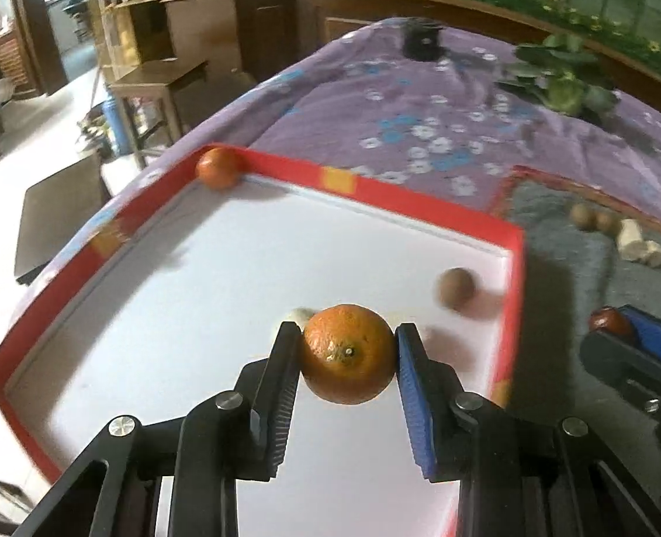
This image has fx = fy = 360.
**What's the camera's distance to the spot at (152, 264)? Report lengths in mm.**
It's about 227 millimeters away.

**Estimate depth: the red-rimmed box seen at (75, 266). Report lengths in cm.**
About 19.9 centimeters.

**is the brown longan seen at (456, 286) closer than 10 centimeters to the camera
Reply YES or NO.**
NO

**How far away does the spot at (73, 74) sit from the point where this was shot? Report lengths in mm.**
That's 2499 millimeters.

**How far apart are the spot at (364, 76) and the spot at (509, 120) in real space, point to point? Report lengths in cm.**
Around 19.5 centimeters, point to point.

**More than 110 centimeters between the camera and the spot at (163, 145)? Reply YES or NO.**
YES

